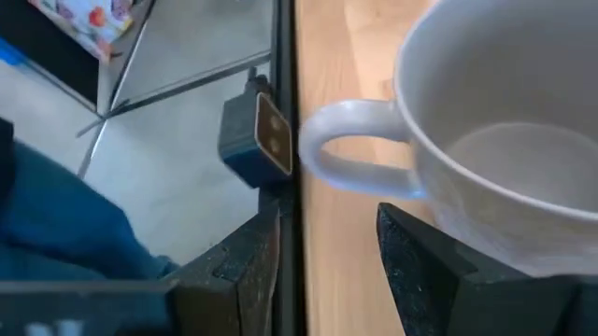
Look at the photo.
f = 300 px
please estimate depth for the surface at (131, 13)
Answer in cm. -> 284.4
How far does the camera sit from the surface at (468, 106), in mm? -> 148
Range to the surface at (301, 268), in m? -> 0.182
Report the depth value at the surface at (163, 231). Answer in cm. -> 139.9
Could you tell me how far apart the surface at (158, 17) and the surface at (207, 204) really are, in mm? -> 2168
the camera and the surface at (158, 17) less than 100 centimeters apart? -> No.
